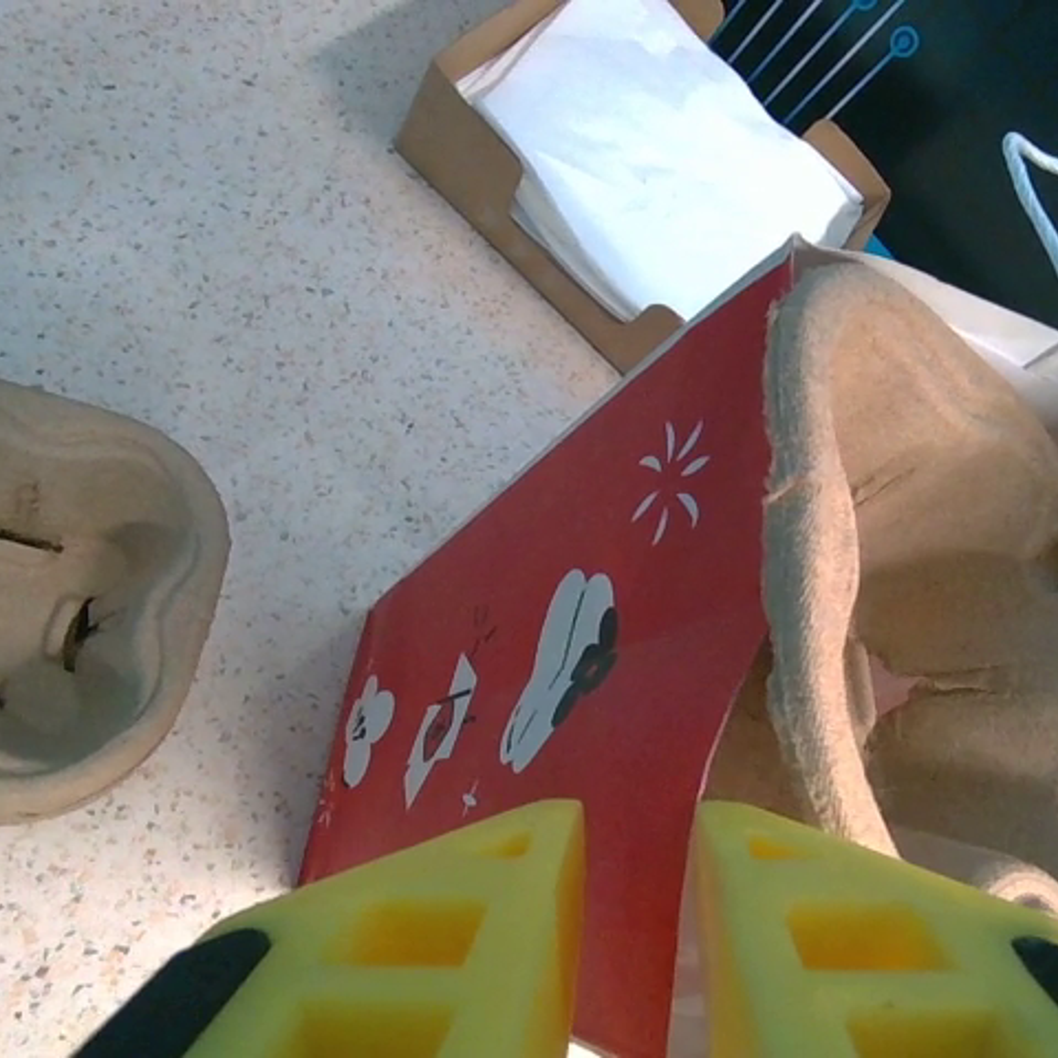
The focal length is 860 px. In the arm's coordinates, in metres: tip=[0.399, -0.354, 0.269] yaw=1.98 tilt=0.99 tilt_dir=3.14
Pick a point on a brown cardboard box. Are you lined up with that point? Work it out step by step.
Brown cardboard box: at (446, 142)
Spot straight below the gripper: (266, 869)
Offset right in the picture ≈ 0.022 m
Offset up in the picture ≈ 0.311 m
Picture right, in the arm's axes = (cos(yaw), sin(yaw)) = (cos(1.98), sin(1.98)) = (-0.398, 0.917)
Picture up, in the arm's axes = (-sin(yaw), cos(yaw)) = (-0.917, -0.398)
Move = offset right × picture right + offset up × picture up = 0.022 × (-0.398, 0.917) + 0.311 × (-0.917, -0.398) = (-0.294, -0.104) m
New position = tip + move = (0.399, -0.354) + (-0.294, -0.104) = (0.105, -0.458) m
Distance to move = √((-0.294)² + (-0.104)²) = 0.312 m
Lined up (within 0.02 m)? 0.312 ≥ 0.02, so no
